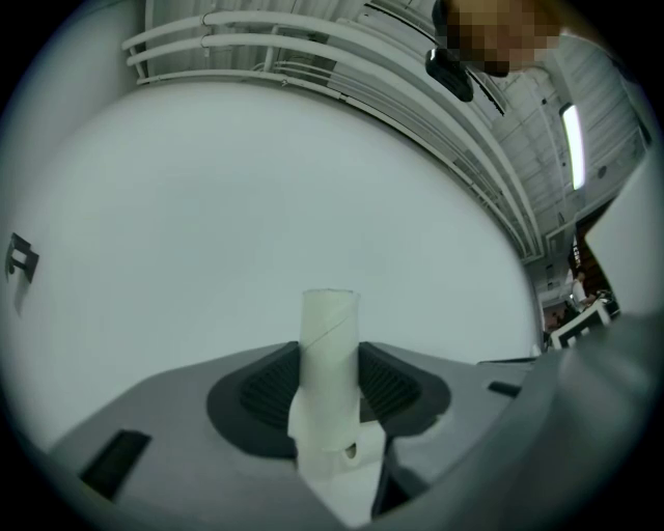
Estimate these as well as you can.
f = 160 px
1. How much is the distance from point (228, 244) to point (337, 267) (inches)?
Just about 9.2 in.
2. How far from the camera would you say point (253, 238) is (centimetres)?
Point (253, 238) sits about 30.1 cm away.
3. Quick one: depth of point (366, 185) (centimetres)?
51.7 cm.
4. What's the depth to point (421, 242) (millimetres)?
511 mm or so.
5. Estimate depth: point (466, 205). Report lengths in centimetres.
Approximately 100.2 cm.
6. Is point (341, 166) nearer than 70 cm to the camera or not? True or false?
True.
